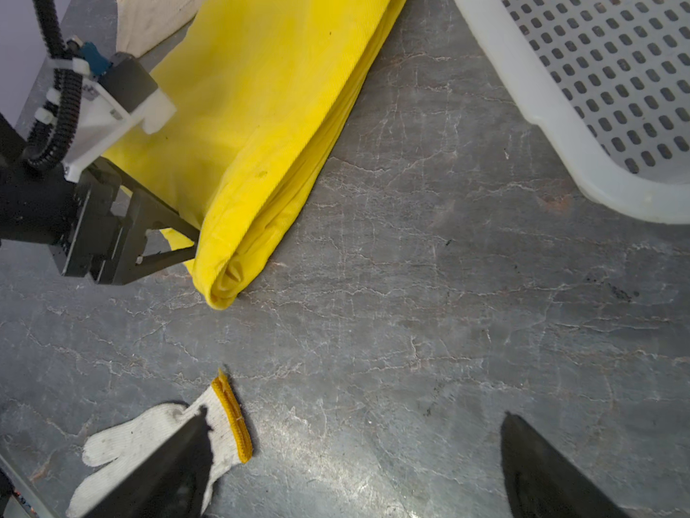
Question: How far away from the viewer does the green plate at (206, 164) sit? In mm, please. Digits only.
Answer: Not in the image

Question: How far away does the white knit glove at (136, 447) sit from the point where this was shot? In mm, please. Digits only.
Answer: 308

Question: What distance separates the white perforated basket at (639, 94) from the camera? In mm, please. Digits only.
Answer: 214

